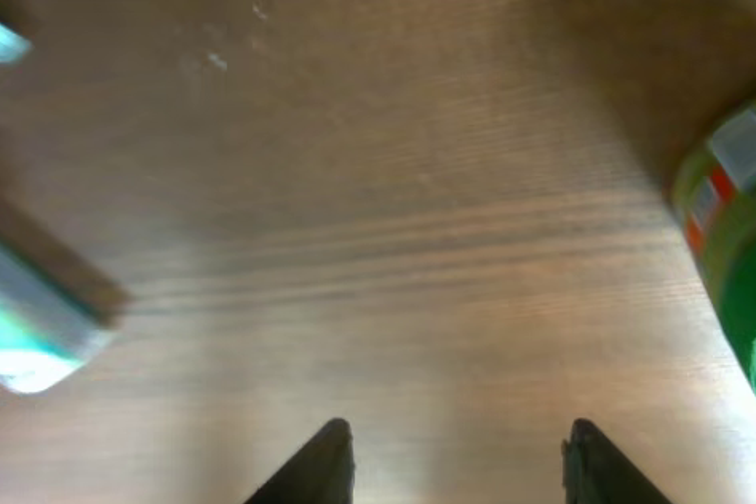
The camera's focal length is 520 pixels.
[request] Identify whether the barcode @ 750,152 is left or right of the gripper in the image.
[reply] right
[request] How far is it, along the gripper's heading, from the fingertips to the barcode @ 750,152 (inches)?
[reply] about 2.9 in
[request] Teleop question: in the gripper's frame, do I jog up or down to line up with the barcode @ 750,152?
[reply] up
